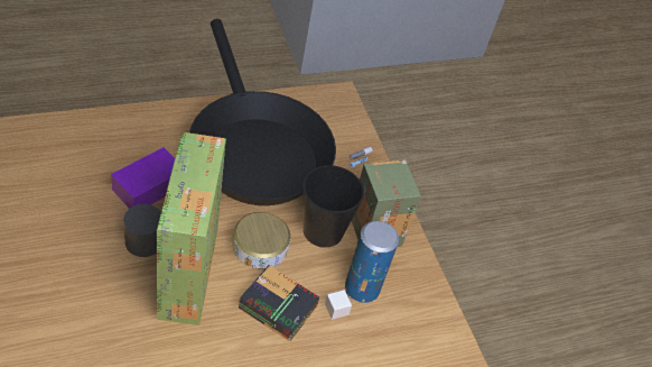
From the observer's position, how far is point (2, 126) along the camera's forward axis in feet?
4.198

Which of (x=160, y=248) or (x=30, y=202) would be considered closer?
(x=160, y=248)

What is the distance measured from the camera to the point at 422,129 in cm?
238.1

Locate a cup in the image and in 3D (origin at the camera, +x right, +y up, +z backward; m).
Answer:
(332, 196), at (0.009, -0.021, -1.233)

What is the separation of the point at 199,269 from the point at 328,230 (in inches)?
9.63

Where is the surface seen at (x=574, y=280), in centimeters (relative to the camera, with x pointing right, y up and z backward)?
(64.4, -25.0, -209.8)

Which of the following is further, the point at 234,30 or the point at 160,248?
the point at 234,30

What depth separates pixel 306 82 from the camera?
2.438 metres

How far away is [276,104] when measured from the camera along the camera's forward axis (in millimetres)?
1368

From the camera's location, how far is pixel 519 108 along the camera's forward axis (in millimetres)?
2512

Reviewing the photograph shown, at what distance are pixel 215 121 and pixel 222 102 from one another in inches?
1.35

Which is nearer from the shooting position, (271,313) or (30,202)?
(271,313)

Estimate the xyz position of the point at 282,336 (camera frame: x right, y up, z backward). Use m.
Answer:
(-0.060, -0.211, -1.107)

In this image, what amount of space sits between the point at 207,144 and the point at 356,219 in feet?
0.983

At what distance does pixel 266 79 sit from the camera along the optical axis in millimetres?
2420

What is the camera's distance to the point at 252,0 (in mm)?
2665

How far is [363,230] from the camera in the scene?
108.5 cm

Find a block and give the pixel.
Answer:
(337, 304)

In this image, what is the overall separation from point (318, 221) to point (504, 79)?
1597 mm

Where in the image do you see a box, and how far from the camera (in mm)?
(388, 196), 1144 mm
